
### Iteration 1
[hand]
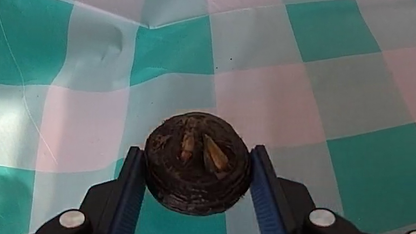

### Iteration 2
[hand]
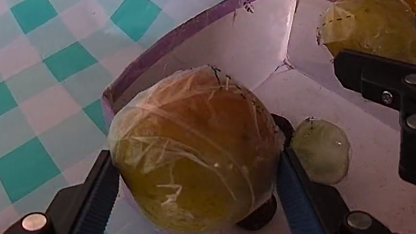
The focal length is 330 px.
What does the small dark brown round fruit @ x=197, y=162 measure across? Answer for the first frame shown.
36 mm
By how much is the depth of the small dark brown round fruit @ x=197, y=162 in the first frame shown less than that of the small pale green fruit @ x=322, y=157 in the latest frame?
147 mm
